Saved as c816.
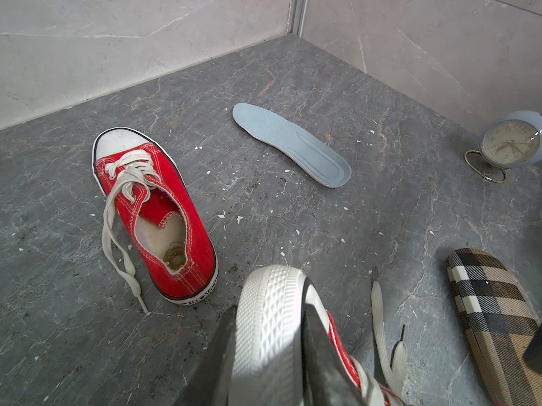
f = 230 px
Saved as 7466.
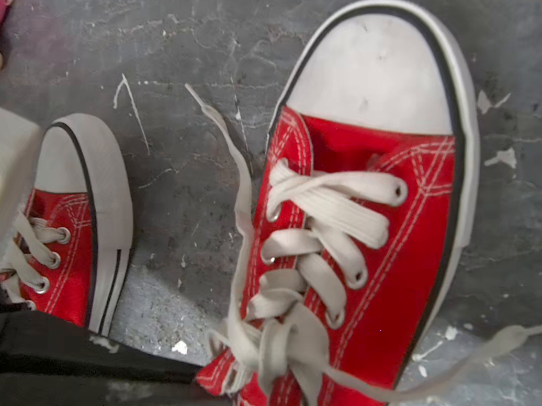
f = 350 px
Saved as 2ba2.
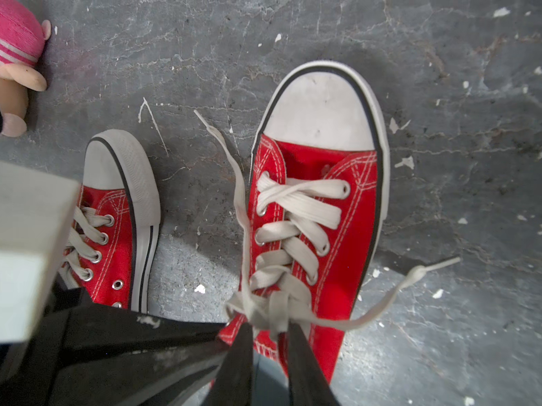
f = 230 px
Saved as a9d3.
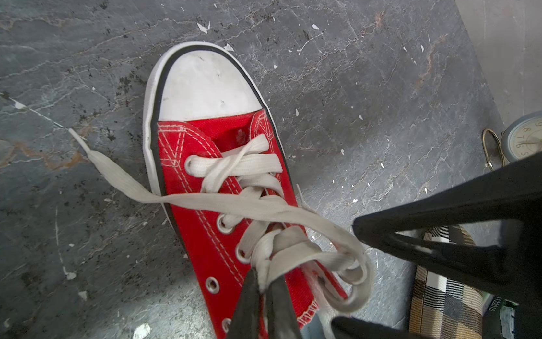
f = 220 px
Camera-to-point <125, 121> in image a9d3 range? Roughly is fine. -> 14 centimeters
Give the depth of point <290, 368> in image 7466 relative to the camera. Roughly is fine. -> 11 centimeters
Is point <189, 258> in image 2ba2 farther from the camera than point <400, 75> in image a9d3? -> No
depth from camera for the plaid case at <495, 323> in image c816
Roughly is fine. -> 24 centimeters
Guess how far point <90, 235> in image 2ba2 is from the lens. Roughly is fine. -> 20 centimeters
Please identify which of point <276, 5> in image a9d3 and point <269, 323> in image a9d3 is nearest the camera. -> Point <269, 323> in image a9d3
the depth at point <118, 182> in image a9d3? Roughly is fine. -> 13 centimeters
